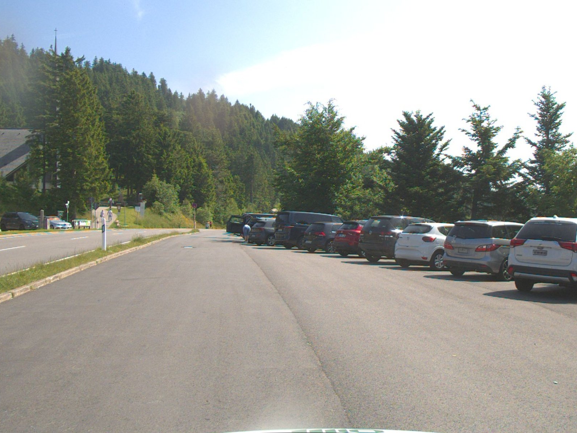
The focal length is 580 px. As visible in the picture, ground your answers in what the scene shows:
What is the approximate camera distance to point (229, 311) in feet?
30.2

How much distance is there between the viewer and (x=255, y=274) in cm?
1513

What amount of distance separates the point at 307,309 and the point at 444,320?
84.7 inches

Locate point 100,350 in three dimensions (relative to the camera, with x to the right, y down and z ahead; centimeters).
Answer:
(-210, 143, 658)

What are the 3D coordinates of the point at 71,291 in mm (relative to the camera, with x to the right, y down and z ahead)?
(-4180, 1375, 11378)

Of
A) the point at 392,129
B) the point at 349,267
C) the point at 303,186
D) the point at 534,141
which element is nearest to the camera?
the point at 349,267

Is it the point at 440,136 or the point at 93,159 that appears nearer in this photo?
the point at 440,136

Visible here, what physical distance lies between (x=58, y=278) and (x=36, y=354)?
7.20m

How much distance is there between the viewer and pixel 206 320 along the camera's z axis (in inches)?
331

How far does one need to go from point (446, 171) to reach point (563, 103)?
697 centimetres

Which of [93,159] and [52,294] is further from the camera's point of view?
[93,159]

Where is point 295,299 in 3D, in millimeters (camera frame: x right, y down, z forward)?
(136, 1439, 10579)

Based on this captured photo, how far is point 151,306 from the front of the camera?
31.7 ft

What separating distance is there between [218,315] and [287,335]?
1772mm

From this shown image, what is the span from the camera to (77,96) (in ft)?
246

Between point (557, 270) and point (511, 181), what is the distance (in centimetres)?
2289

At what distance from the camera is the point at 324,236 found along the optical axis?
2680cm

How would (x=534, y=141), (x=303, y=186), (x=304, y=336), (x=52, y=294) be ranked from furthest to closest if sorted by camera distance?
(x=303, y=186), (x=534, y=141), (x=52, y=294), (x=304, y=336)

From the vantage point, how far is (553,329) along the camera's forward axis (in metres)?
8.25

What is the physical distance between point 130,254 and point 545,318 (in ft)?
53.0

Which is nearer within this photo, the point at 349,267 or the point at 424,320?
the point at 424,320

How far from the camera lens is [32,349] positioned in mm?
6528

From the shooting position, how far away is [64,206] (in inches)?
3052
